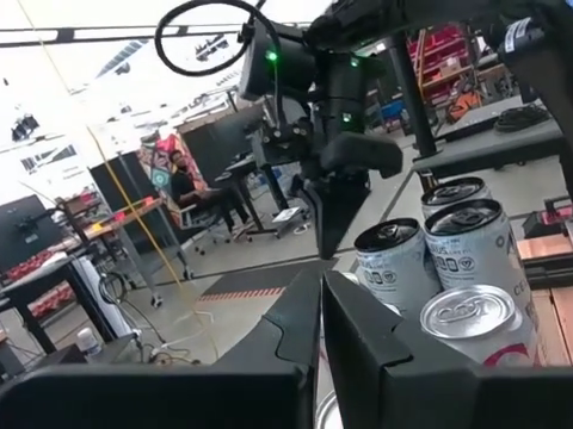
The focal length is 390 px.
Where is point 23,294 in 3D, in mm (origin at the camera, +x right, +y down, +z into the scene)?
(-1856, 568, 2687)

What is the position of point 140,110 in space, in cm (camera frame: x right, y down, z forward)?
(-183.1, -130.8, 482.9)

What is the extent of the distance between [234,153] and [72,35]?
1933mm

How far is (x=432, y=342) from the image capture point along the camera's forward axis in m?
0.064

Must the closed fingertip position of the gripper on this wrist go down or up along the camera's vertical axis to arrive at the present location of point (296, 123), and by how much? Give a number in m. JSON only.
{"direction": "up", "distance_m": 0.106}

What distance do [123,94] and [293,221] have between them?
2.606 meters

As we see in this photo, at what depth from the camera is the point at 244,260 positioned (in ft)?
13.510

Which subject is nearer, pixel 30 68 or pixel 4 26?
pixel 4 26

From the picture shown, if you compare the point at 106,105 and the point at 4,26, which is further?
the point at 106,105

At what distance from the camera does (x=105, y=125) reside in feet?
15.151

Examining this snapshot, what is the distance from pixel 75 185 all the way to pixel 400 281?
16.062 feet

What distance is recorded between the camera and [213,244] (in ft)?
16.945

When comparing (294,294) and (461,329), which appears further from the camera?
(461,329)

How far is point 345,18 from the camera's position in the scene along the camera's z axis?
0.358 metres

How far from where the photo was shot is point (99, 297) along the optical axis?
307.5cm

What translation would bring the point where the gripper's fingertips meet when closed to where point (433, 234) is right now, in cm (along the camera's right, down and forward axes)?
(9.4, -0.6, 16.2)

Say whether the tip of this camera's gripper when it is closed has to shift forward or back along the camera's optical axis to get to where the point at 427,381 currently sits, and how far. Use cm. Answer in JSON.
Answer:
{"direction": "back", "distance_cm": 6.4}

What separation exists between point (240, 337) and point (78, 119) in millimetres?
3434

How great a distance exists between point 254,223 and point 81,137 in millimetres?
2270

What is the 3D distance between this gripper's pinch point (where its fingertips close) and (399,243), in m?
0.189

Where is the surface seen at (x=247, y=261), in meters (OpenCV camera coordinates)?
(-0.403, 0.490, 4.022)

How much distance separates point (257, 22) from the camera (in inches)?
14.41

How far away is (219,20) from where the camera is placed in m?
4.326

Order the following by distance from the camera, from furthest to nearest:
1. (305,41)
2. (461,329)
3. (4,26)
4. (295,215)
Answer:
(295,215) > (4,26) > (305,41) > (461,329)

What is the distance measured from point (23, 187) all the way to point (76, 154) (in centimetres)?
68.1

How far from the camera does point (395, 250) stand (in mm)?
283

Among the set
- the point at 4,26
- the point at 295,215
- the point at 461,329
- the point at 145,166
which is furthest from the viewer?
the point at 145,166
